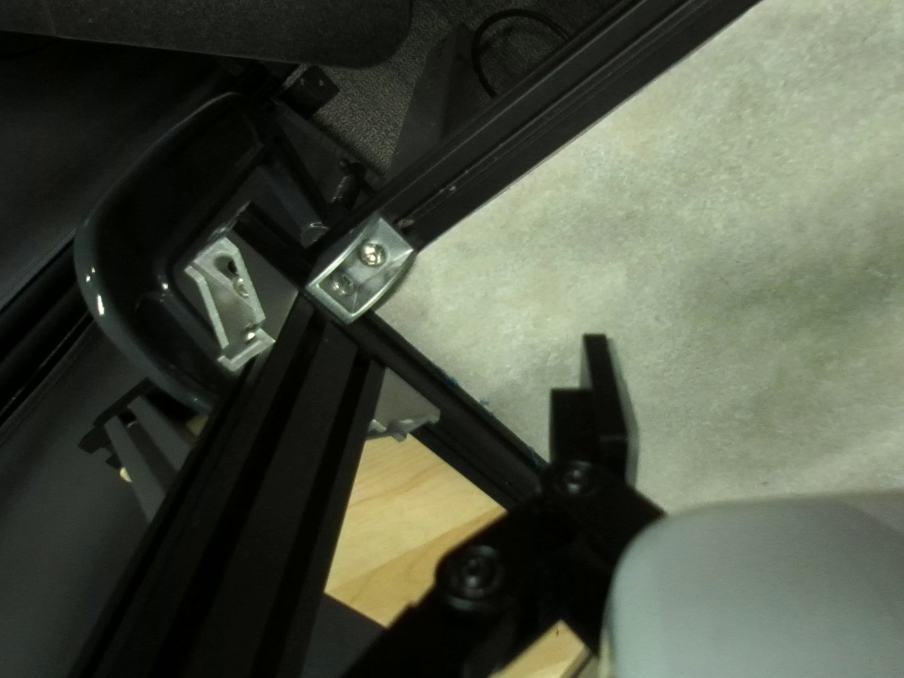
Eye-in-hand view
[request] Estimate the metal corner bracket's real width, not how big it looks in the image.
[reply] That'd be about 20 millimetres.
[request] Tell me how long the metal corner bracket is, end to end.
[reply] About 35 millimetres, I think.
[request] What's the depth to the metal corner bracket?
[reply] Somewhere near 226 millimetres.
